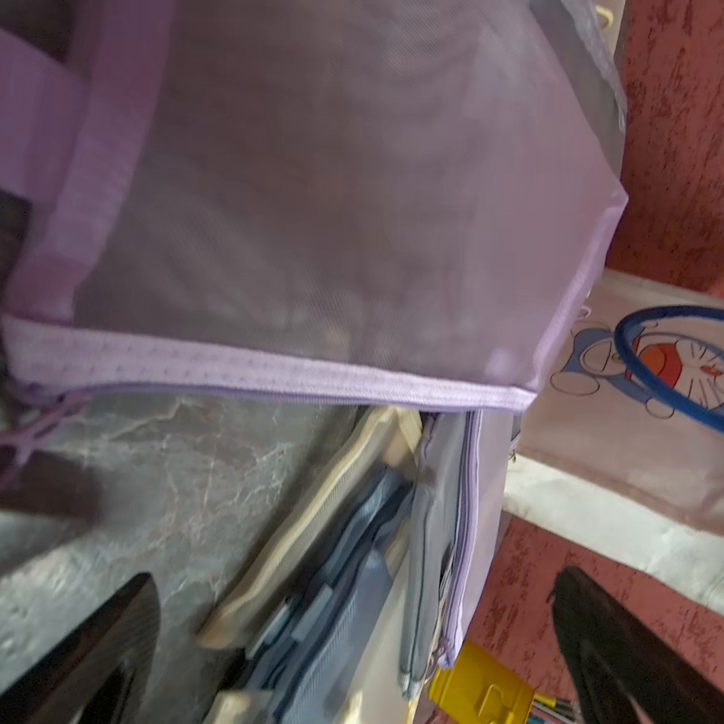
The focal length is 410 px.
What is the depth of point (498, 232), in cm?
15.5
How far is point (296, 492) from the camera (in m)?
0.16
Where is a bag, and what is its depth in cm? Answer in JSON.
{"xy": [677, 415], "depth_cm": 38.5}
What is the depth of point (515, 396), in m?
0.21
